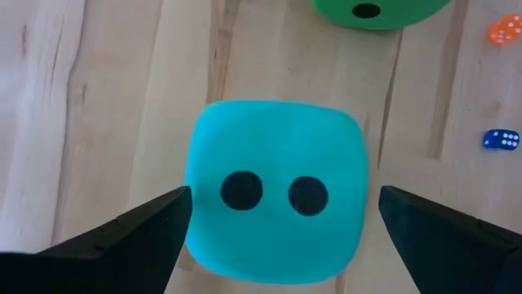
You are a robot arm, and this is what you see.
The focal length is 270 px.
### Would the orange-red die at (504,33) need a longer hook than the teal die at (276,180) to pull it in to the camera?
yes

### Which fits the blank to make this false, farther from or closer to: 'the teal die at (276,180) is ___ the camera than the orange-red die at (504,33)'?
farther from

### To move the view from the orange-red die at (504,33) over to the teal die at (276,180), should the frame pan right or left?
left

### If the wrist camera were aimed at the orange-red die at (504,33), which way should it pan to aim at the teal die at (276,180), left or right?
left

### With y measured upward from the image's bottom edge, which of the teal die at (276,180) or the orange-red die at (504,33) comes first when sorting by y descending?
the orange-red die

